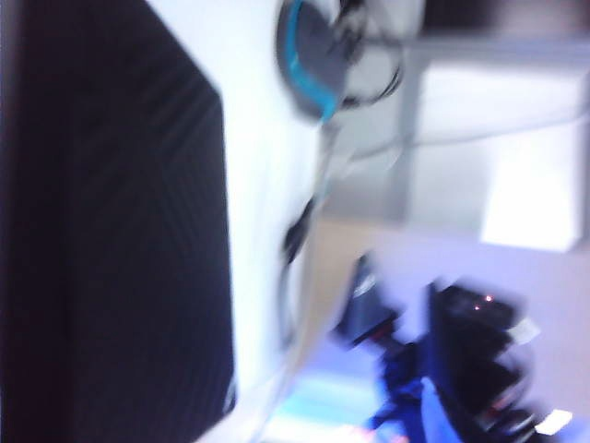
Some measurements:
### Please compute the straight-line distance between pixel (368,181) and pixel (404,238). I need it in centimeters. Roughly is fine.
17 cm.

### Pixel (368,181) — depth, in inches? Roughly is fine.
27 in.

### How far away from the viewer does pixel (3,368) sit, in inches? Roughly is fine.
4 in.

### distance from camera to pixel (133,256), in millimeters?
134 mm.

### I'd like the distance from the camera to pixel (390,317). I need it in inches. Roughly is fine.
14 in.

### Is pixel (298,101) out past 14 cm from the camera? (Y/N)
Y.

